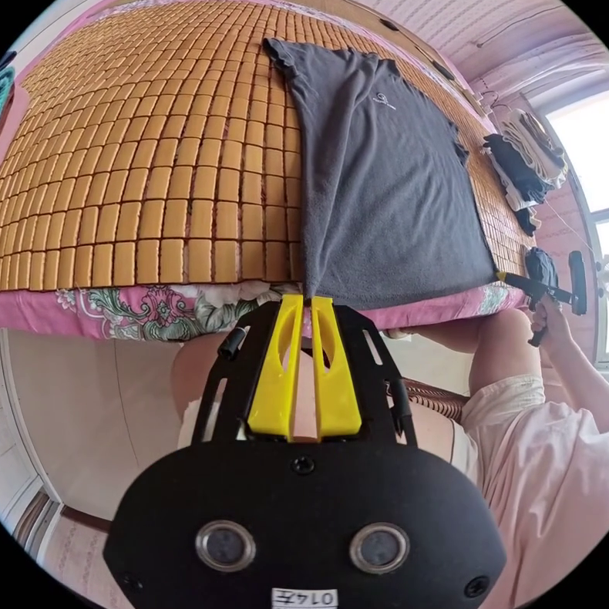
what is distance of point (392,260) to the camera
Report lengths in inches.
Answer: 11.5
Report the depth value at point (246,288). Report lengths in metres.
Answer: 0.222
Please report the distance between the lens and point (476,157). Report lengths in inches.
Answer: 20.2
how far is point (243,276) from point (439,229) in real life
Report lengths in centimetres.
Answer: 36.2
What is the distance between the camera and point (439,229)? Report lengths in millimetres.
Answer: 345
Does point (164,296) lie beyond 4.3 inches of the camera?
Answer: yes
